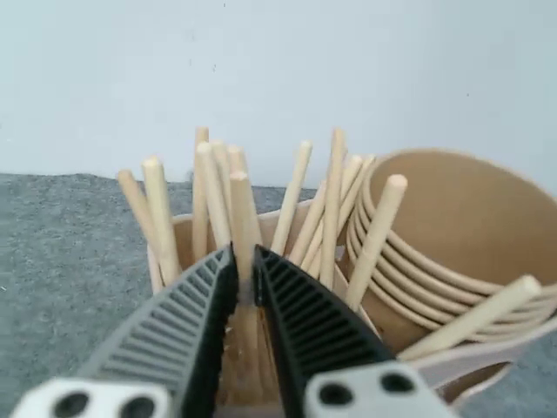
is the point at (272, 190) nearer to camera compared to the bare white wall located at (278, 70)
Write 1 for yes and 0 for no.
0

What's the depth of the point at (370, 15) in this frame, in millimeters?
338 mm

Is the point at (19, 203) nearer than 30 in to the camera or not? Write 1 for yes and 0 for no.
1

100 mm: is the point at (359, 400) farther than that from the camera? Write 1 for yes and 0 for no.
0

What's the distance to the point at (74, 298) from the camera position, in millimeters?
282 mm

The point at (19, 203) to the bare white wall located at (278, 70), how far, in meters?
0.256 m

